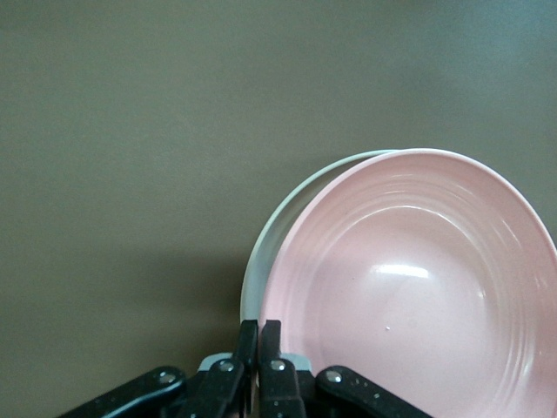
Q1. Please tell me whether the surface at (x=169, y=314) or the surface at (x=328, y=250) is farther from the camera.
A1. the surface at (x=169, y=314)

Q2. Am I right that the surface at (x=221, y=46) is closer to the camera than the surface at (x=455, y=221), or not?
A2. no

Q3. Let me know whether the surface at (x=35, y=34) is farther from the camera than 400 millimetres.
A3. no

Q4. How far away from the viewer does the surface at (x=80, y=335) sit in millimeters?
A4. 206 millimetres

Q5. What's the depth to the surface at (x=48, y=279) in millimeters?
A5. 203 millimetres

